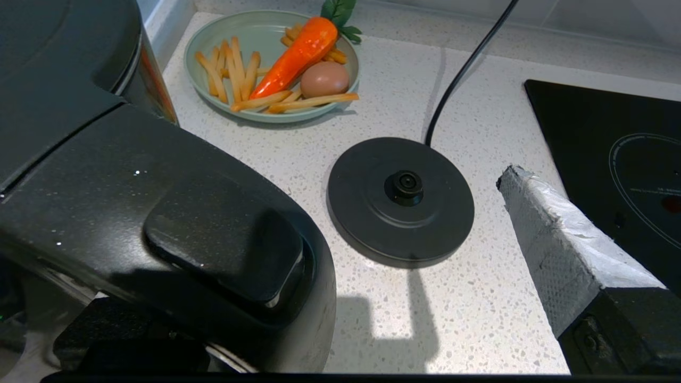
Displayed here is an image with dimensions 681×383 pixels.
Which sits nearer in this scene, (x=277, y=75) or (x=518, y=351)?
(x=518, y=351)

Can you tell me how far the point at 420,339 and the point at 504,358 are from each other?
0.225 ft

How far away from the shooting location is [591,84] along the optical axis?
49.5cm

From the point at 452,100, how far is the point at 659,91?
13.67 inches

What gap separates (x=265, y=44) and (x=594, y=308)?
42.1 cm

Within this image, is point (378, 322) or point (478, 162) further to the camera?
point (478, 162)

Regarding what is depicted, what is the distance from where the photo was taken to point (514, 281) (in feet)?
1.011

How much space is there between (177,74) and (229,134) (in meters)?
0.112

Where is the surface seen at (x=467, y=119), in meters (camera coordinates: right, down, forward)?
(0.156, -0.092, 0.420)

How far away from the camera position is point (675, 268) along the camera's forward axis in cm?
33.5

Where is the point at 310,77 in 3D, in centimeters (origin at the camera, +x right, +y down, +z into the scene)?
(-3.2, -12.4, 36.5)

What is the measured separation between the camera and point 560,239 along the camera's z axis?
0.090 metres

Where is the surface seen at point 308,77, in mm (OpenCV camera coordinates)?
(-33, -124, 365)

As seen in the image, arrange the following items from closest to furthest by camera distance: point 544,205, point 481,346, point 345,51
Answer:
1. point 544,205
2. point 481,346
3. point 345,51

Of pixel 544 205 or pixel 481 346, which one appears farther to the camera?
pixel 481 346

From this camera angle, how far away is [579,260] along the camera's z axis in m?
0.083

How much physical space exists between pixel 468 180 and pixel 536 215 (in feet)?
0.915

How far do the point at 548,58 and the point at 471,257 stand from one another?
36.6 centimetres

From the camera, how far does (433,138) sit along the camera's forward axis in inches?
15.60

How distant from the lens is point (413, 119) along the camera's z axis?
407 mm

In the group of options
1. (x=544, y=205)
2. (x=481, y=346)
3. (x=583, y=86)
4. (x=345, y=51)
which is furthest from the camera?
(x=583, y=86)

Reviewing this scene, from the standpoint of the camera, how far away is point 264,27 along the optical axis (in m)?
0.428

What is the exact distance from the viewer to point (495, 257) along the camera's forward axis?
0.319 meters
